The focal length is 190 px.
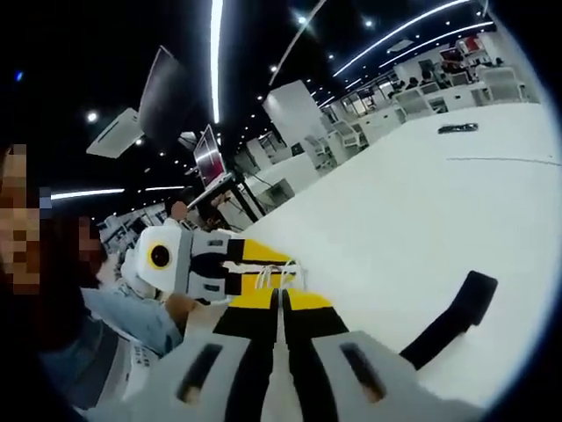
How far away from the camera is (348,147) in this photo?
11.095ft

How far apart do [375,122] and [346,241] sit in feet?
9.688

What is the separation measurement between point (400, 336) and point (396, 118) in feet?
9.412

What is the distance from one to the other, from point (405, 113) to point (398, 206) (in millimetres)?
2455

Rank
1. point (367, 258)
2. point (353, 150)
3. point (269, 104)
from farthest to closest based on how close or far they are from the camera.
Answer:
1. point (269, 104)
2. point (353, 150)
3. point (367, 258)

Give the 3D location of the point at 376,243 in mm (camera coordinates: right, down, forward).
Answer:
(149, 51, 258)

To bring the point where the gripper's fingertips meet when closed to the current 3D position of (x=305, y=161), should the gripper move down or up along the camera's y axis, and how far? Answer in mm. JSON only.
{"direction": "up", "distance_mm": 710}

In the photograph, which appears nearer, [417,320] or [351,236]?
[417,320]

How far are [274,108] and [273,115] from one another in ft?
0.900

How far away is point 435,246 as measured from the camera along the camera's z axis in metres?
0.174

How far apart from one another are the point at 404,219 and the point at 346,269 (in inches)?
5.22

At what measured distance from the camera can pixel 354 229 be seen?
0.325 m

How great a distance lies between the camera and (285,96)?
4.297 metres

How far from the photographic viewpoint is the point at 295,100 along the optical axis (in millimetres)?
4339

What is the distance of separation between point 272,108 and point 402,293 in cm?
542.1

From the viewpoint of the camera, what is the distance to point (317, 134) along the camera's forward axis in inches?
176.56

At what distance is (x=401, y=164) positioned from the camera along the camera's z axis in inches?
17.28

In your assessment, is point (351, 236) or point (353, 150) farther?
point (353, 150)

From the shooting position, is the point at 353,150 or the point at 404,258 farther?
the point at 353,150

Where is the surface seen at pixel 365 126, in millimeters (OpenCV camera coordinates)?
(1459, -1431, 2691)

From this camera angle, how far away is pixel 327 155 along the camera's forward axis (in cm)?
443.1

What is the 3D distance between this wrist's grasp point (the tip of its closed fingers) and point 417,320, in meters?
0.132

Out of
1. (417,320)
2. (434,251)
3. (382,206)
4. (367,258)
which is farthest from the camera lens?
(382,206)

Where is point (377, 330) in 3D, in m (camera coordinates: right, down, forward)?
(0.098, 0.121, 0.139)

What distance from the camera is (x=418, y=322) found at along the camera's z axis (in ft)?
0.378

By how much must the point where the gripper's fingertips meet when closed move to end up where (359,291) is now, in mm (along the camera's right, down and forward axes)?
(87, 45, 72)
